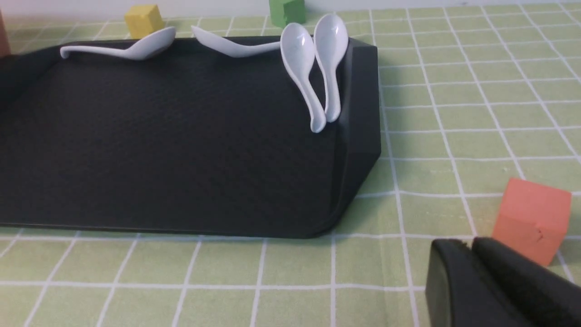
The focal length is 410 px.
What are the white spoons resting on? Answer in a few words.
On the black tray.

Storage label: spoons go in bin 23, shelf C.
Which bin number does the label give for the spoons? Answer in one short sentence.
The label says the spoons go in bin 23.

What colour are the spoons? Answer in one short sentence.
The spoons are white.

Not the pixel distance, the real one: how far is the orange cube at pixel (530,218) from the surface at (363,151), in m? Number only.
0.117

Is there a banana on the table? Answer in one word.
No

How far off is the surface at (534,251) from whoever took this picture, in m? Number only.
0.261

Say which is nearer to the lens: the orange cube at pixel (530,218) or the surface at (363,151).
orange cube at pixel (530,218)

